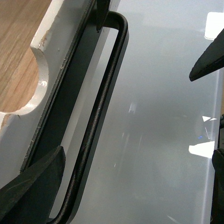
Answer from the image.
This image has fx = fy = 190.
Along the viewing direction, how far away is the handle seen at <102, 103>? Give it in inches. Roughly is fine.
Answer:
5
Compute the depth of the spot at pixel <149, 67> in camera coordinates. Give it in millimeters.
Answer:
330
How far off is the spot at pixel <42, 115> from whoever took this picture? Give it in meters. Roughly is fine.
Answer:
0.12
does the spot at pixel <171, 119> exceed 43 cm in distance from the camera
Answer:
No.
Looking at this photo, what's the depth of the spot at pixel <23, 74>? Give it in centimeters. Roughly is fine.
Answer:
19
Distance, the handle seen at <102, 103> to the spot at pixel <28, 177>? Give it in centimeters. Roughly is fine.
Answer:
7
